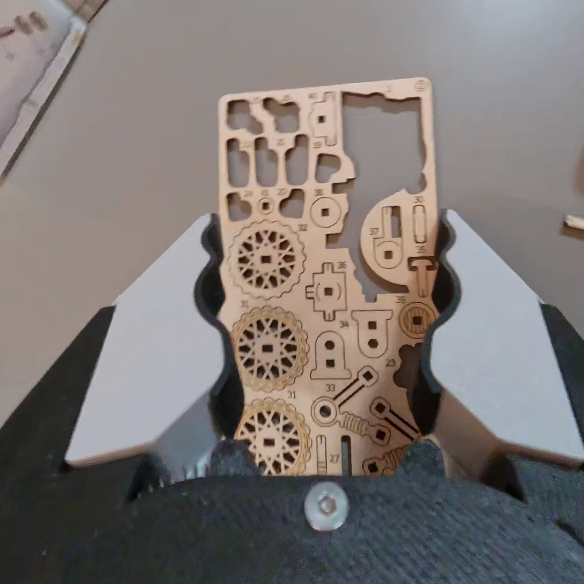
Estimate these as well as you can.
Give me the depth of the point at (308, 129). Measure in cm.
15.4 cm
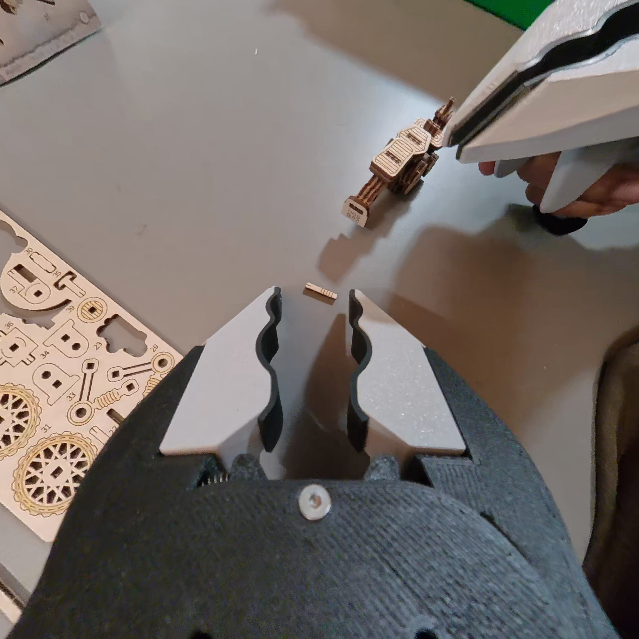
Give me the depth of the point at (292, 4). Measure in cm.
22.0 cm
